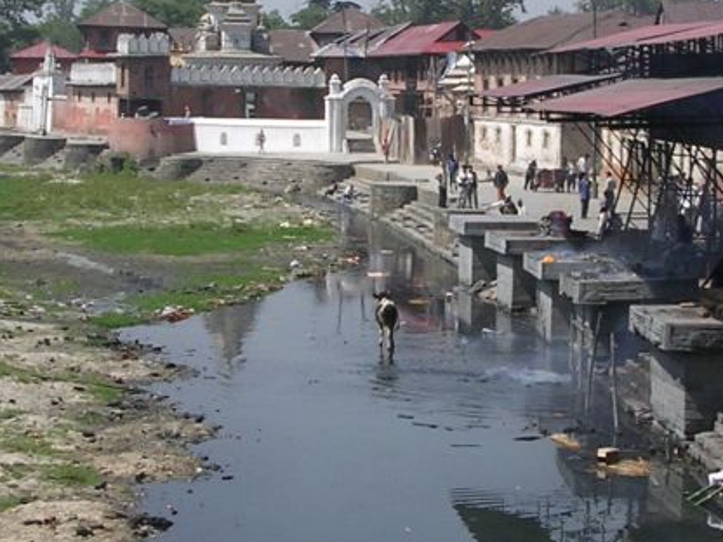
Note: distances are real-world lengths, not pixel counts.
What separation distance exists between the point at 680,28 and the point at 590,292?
8.33 metres

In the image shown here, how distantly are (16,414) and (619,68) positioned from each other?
58.6 ft

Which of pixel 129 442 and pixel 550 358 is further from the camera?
pixel 550 358

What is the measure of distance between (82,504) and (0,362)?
9663mm

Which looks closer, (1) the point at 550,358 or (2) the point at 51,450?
(2) the point at 51,450

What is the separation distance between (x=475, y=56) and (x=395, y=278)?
35.8 meters

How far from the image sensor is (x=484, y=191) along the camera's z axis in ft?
190

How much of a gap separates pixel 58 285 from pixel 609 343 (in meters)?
18.2

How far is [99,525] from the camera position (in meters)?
19.7

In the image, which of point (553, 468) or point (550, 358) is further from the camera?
point (550, 358)

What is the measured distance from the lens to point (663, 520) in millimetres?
20833

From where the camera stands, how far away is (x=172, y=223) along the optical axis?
58.1m

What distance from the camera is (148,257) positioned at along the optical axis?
49.6 m

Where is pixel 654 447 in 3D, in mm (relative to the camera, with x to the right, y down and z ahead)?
(4553, 2748, 24458)

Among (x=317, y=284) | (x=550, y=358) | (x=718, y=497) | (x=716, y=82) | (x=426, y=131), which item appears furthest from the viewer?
(x=426, y=131)

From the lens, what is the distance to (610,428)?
2585 centimetres

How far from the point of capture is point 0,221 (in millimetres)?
62194

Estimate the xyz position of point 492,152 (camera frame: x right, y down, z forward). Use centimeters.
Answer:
(574, -521, 6894)

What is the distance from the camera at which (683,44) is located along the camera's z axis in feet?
105

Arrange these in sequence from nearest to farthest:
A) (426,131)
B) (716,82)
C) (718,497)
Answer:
(718,497), (716,82), (426,131)

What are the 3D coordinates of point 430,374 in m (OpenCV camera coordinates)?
(1.32, 1.99, 30.47)

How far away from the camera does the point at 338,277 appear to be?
4525 cm

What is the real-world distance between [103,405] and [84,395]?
75 cm
